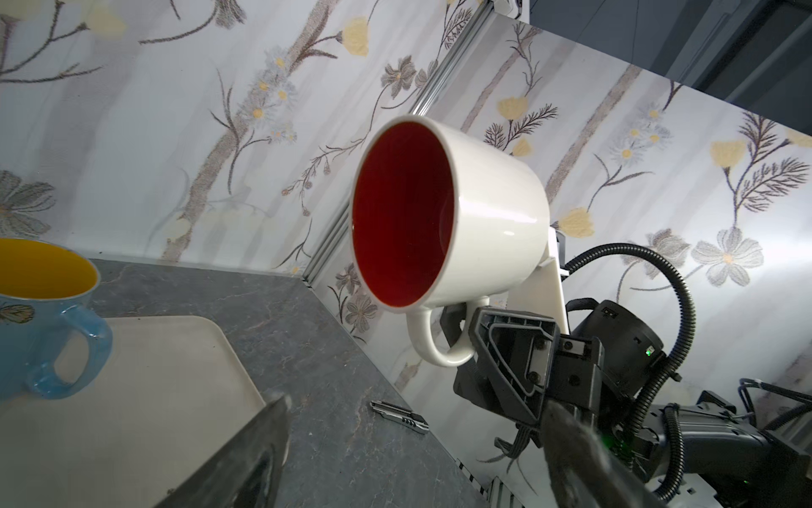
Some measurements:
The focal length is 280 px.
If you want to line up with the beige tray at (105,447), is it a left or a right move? The beige tray at (105,447)? left.
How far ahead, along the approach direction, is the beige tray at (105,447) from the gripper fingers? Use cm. That'd be 10.9 centimetres.
